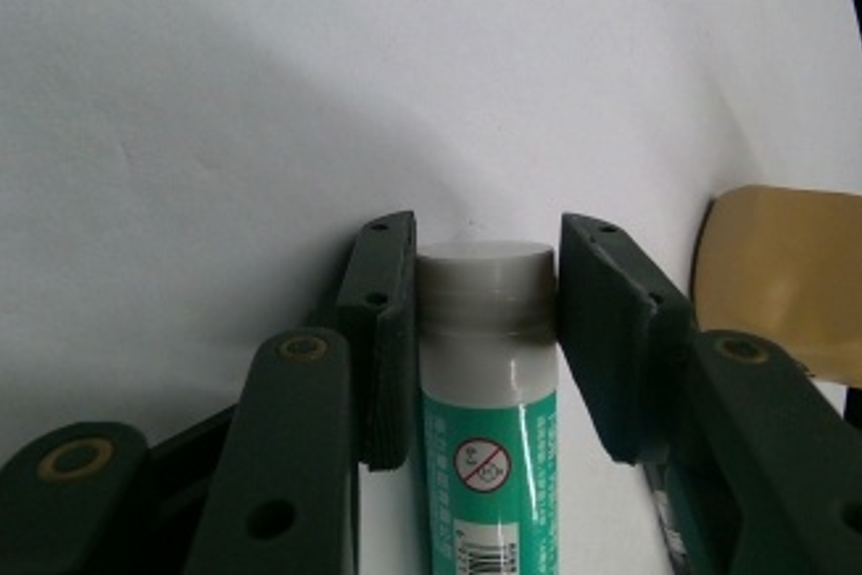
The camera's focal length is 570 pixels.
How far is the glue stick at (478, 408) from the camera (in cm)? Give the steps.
Actual size ≈ 2.2 cm
Edges: (426, 411), (555, 406)
Apparent size = √((555 − 426)² + (411 − 406)²) = 129 px
Depth = focal length × actual size / apparent size = 570 × 2.2 / 129 = 9.7 cm
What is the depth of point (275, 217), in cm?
9.0
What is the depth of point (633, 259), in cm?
8.6
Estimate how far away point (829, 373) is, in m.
0.20
